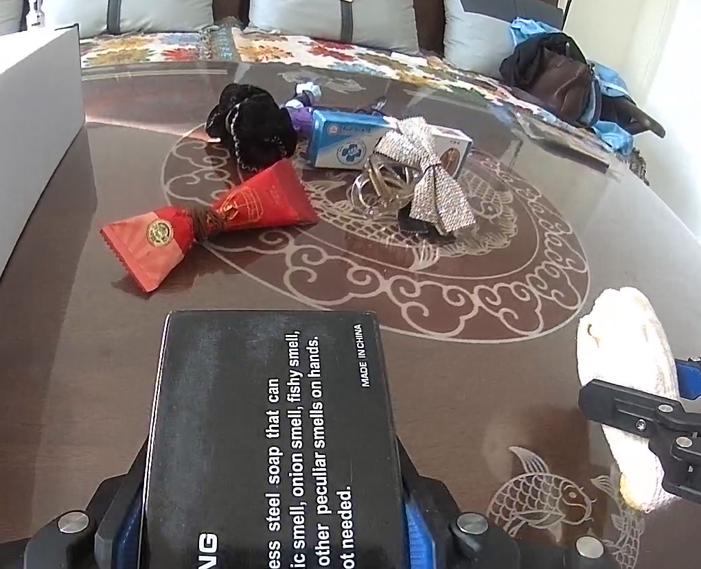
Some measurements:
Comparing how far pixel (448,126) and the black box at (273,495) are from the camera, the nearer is the black box at (273,495).
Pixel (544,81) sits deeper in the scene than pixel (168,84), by 78.6 cm.
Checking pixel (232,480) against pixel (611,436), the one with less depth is pixel (232,480).
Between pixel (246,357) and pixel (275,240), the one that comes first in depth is pixel (246,357).
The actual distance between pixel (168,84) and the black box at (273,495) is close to 48.6 cm.
